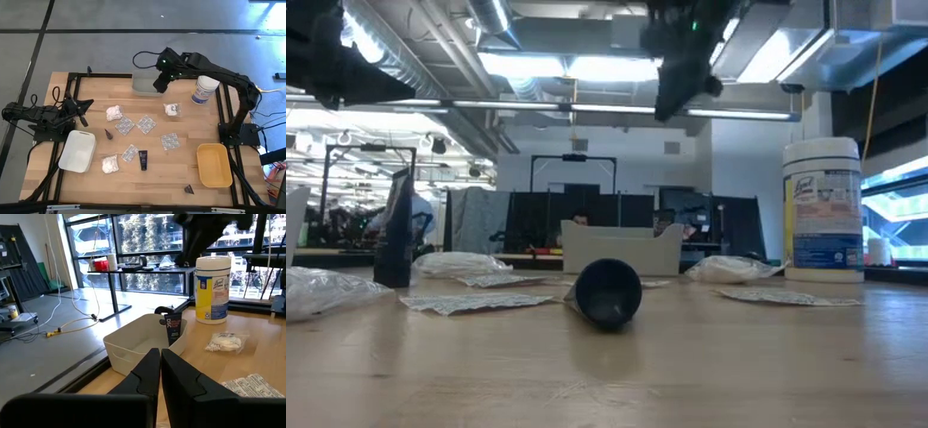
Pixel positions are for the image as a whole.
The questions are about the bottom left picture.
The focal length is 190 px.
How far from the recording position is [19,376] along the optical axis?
188.7cm

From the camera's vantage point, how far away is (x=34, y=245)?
4532 millimetres

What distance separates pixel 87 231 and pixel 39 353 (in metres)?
3.122

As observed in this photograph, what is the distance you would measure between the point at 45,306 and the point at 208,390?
14.597 feet

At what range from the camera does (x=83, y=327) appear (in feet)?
9.333

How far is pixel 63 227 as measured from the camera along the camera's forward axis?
446.5 centimetres

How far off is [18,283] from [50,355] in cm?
291.7

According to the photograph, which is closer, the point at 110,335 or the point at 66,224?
the point at 110,335

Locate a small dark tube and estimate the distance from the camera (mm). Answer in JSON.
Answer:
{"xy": [173, 328], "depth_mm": 496}

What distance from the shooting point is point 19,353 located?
2.315 m

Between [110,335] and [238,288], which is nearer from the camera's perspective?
[110,335]

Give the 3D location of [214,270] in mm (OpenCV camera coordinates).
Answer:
(216, -153, 582)

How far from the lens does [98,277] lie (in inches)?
177.76

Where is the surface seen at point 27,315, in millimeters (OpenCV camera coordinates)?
(-1874, -91, 3096)

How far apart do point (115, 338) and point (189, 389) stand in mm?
425

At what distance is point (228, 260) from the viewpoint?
591 millimetres

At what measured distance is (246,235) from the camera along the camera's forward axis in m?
2.774

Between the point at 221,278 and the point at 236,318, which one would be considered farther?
the point at 236,318
